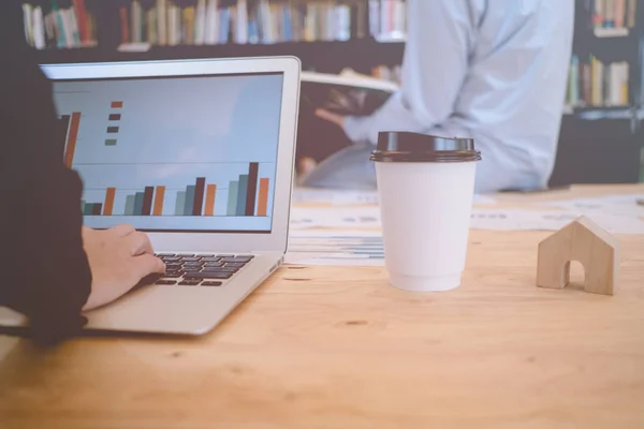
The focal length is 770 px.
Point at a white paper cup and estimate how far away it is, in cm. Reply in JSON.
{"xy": [425, 207], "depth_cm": 66.4}
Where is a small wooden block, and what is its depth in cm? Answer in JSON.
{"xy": [582, 251], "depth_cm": 68.5}
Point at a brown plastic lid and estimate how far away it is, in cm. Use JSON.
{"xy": [423, 148], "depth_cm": 65.1}
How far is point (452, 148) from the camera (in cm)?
65.5
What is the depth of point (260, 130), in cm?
83.1
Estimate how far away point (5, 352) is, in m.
0.573
